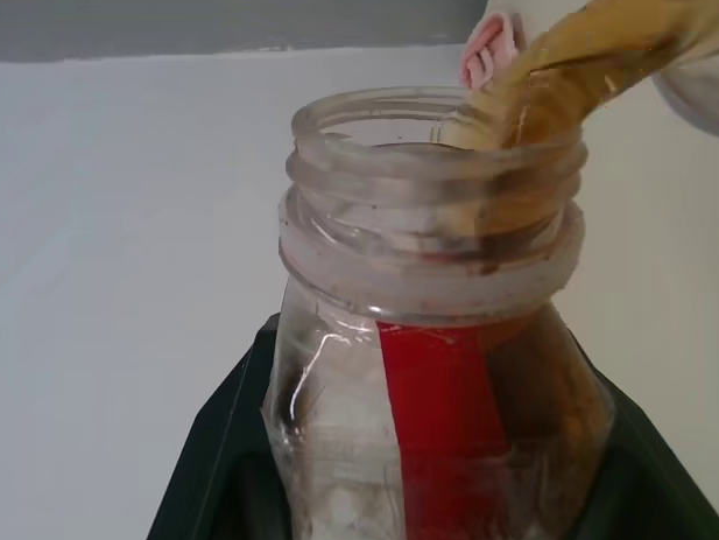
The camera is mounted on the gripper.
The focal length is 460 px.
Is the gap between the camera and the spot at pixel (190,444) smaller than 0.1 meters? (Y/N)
Y
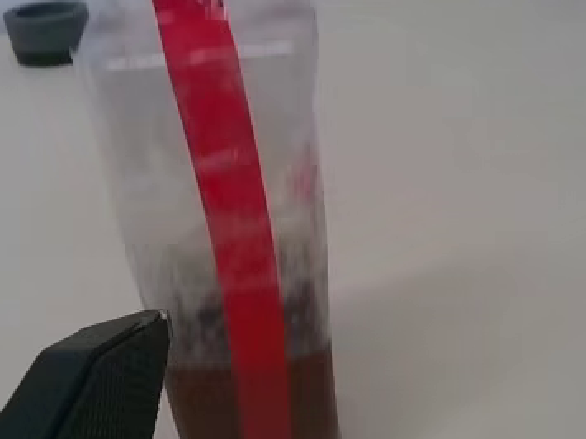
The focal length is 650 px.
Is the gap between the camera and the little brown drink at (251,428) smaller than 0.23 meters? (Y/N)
Y
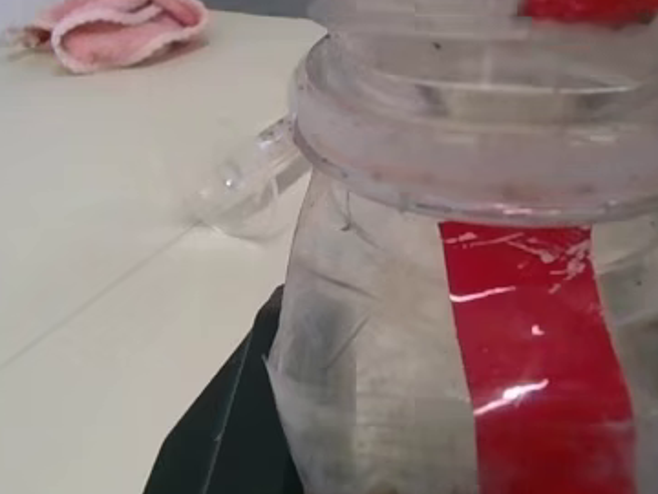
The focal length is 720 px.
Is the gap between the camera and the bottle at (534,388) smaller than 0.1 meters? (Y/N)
Y
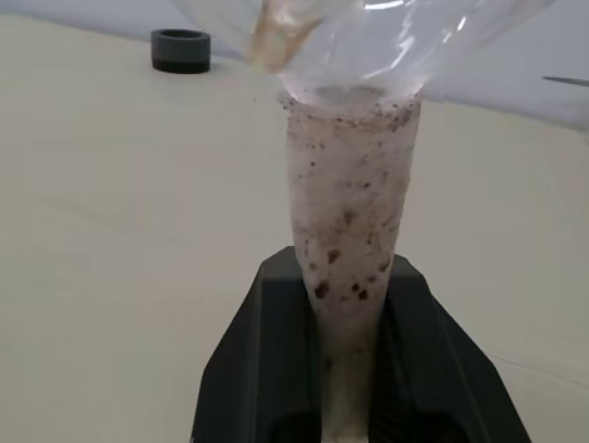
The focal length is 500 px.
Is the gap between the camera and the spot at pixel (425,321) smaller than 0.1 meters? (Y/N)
Y
